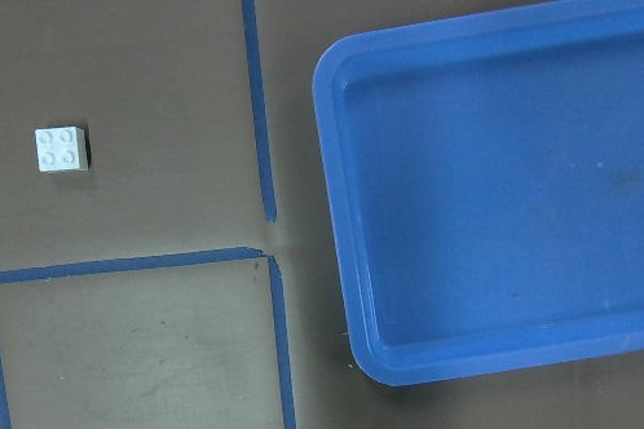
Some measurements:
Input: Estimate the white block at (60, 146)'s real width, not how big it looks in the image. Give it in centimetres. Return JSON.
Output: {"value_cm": 3.6}
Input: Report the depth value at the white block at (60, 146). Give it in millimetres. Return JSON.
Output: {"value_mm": 472}
